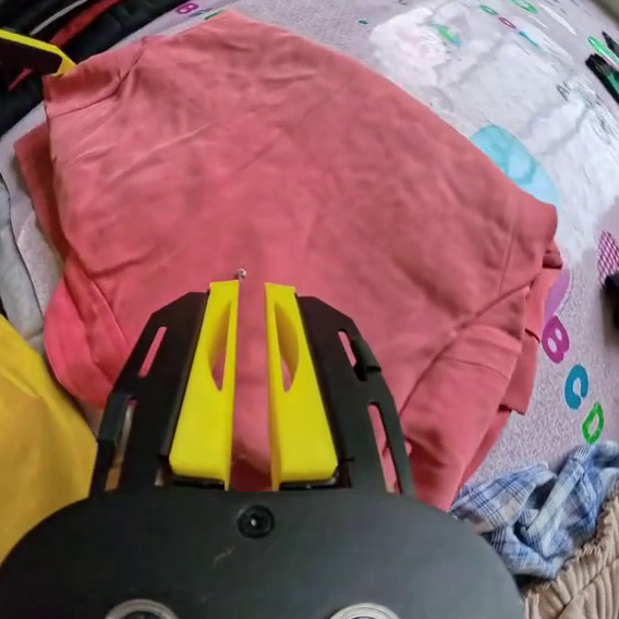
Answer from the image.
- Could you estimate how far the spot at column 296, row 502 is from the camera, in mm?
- Roughly 50 millimetres.
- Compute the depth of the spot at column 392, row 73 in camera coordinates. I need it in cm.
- About 32.0 centimetres from the camera.
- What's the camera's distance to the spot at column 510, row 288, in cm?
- It's roughly 24.5 centimetres from the lens.
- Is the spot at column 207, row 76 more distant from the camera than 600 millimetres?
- no
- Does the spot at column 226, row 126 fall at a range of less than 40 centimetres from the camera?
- yes
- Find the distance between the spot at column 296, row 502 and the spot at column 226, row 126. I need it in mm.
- That's roughly 333 millimetres.
